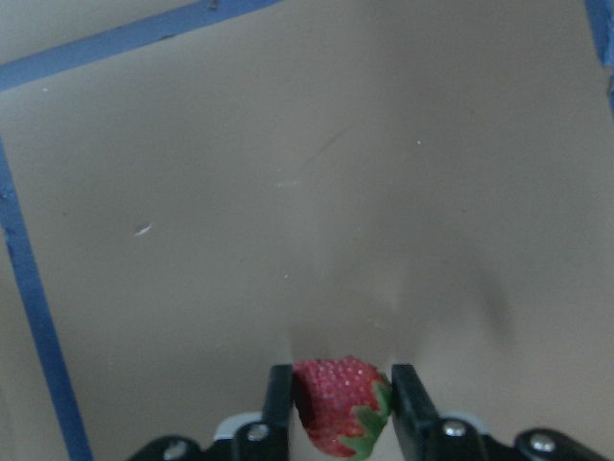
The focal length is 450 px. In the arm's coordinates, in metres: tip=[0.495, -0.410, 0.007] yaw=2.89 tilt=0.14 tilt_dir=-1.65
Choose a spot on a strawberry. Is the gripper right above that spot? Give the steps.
Strawberry: pixel (342, 396)
Where the gripper would land: (342, 392)
Offset right in the picture ~ -0.001 m
Offset up in the picture ~ 0.005 m
Picture right, in the arm's axes = (cos(yaw), sin(yaw)) = (cos(2.89), sin(2.89)) = (-0.969, 0.249)
Picture up, in the arm's axes = (-sin(yaw), cos(yaw)) = (-0.249, -0.969)
Move = offset right * picture right + offset up * picture up = -0.001 * (-0.969, 0.249) + 0.005 * (-0.249, -0.969) = (0.000, -0.005) m
Target = tip + move = (0.495, -0.410) + (0.000, -0.005) = (0.495, -0.415) m
Length of the move = sqrt(0.000**2 + (-0.005)**2) = 0.005 m
Lined up (within 0.02 m)? 0.005 < 0.02, so yes
